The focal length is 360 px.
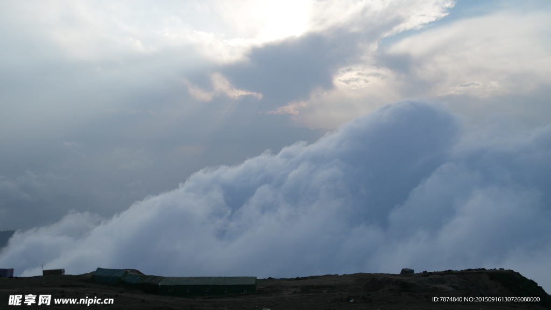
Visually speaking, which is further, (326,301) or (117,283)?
(117,283)

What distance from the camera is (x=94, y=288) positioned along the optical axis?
4194 cm

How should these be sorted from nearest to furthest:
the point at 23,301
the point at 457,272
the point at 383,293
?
the point at 23,301
the point at 383,293
the point at 457,272

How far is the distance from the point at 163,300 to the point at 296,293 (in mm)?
15309

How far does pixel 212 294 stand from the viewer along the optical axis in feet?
143

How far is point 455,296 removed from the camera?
3884cm

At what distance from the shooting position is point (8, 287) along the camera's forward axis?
4053cm

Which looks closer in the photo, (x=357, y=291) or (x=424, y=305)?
(x=424, y=305)

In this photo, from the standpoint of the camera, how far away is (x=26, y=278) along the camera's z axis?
148 feet

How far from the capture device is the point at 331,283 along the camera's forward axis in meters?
47.8

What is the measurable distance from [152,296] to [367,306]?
23508mm

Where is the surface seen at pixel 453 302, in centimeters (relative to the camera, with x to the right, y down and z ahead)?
(1821, 1508, 3700)

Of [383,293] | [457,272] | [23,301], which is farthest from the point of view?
[457,272]

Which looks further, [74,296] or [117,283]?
[117,283]

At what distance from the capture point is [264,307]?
35.7 meters

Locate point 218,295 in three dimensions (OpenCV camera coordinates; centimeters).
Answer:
(-688, 1684, 4353)

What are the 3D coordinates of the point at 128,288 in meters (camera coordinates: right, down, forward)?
(-17.86, 16.22, 43.97)

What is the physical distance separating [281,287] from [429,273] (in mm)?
19822

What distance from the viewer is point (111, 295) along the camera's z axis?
3684 cm

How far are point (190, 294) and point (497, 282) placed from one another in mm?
36497

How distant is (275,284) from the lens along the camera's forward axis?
48438 millimetres

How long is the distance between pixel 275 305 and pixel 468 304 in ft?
64.4

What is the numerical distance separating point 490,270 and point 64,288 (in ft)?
168
